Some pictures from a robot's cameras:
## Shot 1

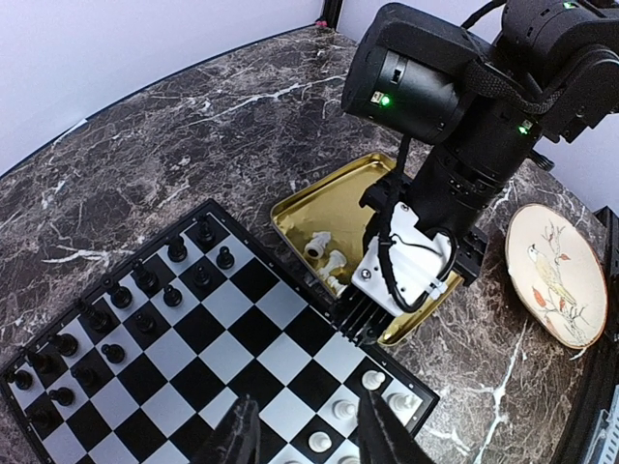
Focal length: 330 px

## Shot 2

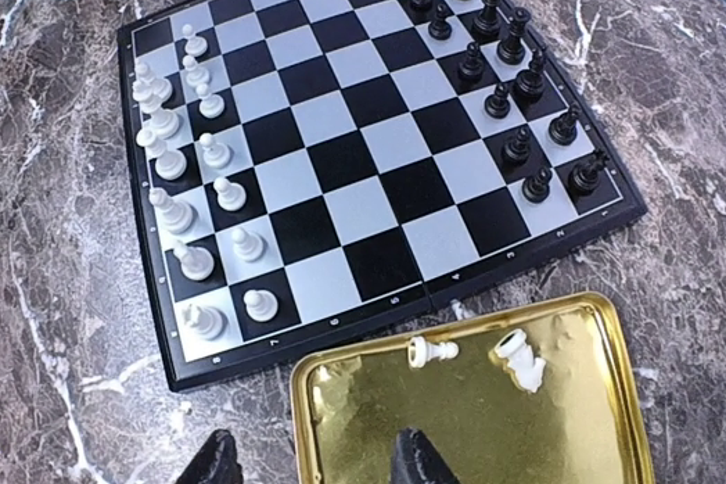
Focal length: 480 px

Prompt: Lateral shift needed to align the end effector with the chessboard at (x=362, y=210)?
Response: 2.4cm right

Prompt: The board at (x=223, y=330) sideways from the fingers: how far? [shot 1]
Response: 6.5cm left

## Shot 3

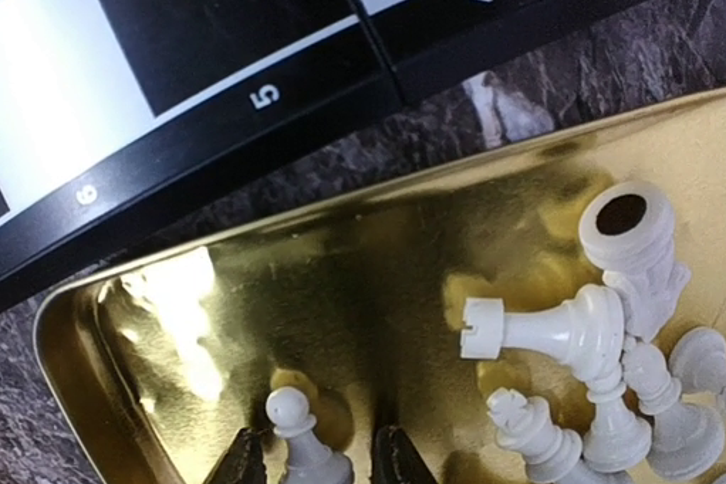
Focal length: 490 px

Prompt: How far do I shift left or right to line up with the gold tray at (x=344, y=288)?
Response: 0.5cm right

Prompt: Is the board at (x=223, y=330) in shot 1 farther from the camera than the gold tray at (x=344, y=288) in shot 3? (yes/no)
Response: Yes

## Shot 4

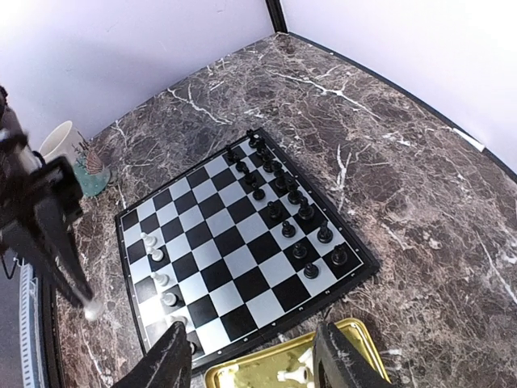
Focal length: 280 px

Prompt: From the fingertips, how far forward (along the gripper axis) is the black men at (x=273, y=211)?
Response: 22.7cm

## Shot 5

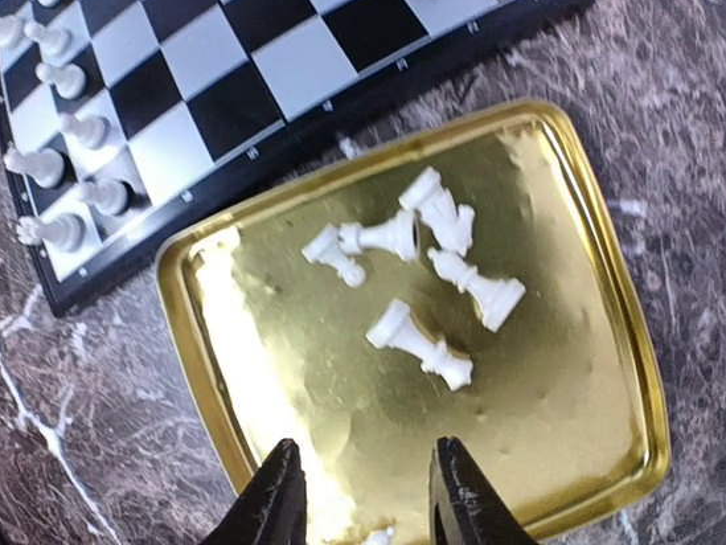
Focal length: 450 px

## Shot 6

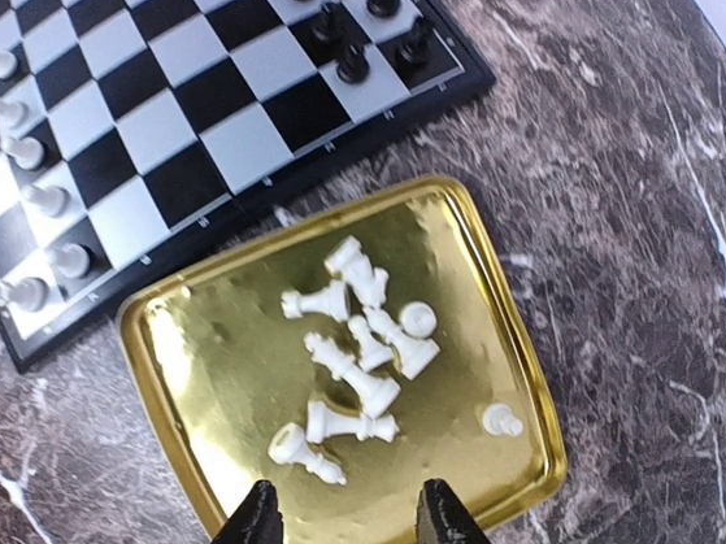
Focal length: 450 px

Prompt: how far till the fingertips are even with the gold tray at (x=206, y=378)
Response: 9.5cm

